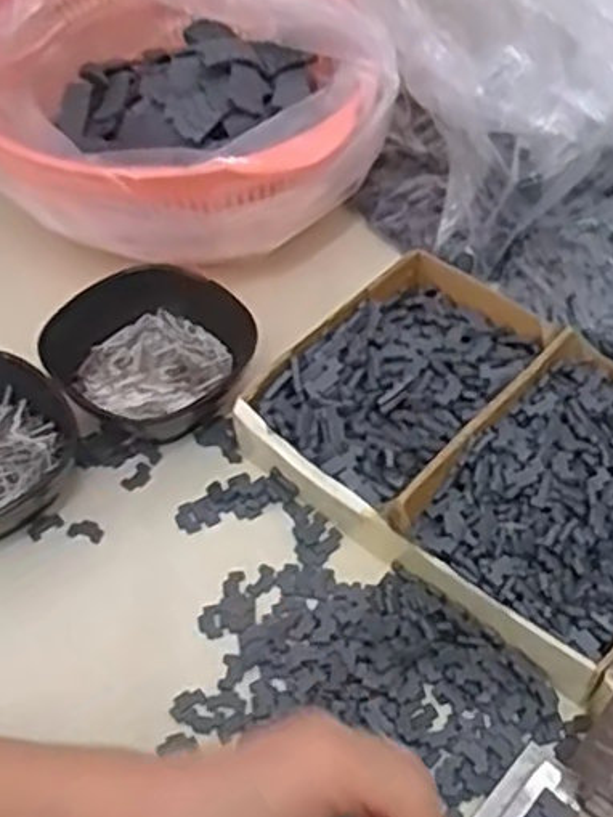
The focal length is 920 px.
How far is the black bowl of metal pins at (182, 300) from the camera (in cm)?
52.6
